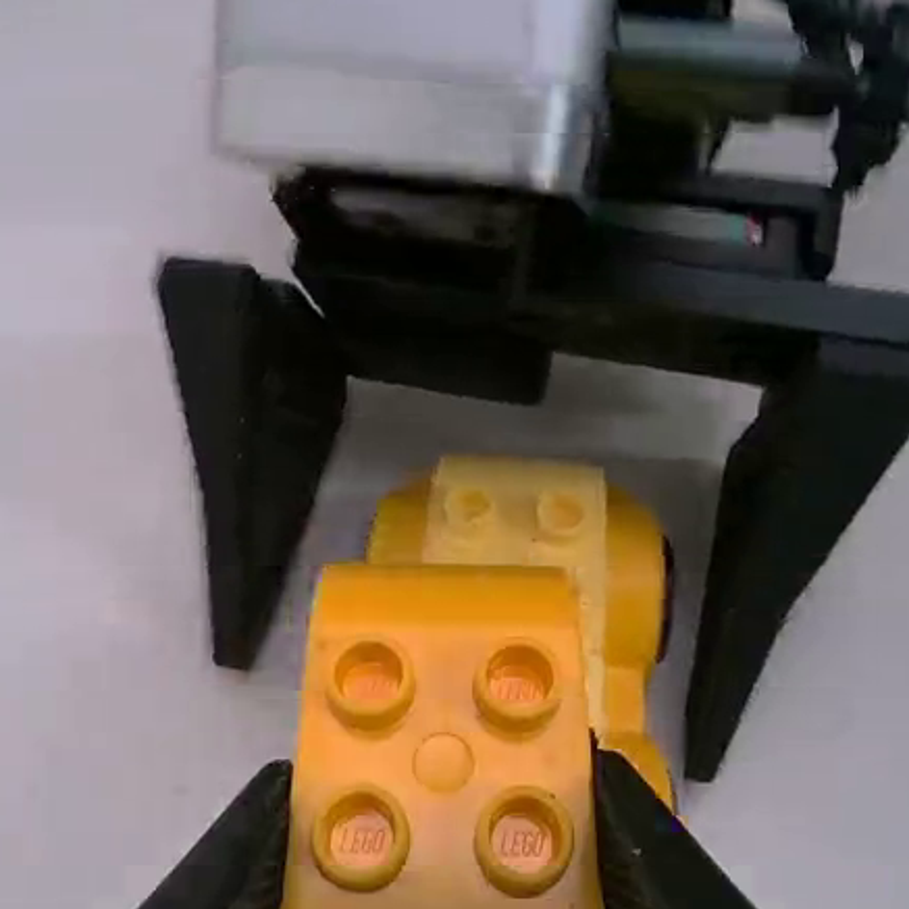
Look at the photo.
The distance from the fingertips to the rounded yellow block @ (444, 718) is 1.4 cm.
